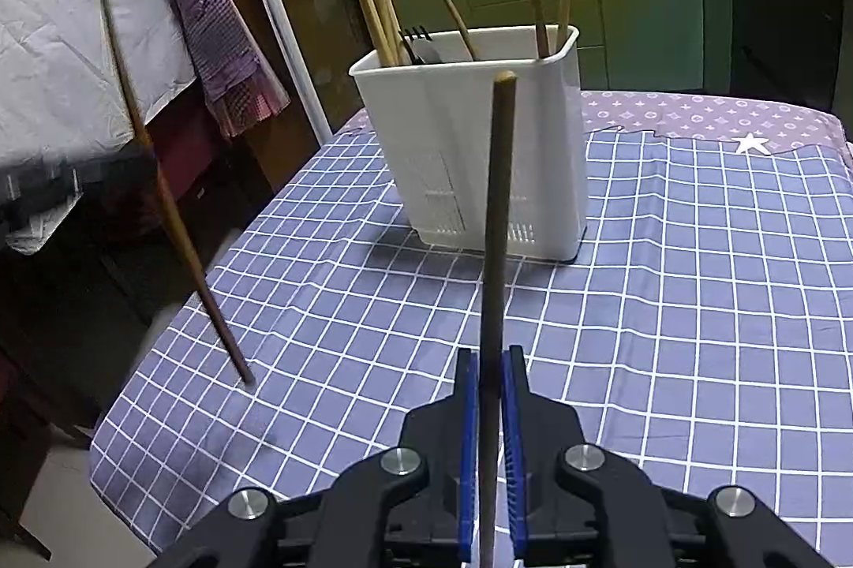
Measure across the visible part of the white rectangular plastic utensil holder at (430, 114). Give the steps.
True size ≈ 15.2 cm
Opposite edges: (463, 44), (478, 249)
Size in the image = √((478 - 463)² + (249 - 44)²) = 206 px
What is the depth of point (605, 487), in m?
0.071
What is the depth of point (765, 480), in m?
0.204
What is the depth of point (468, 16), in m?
1.643
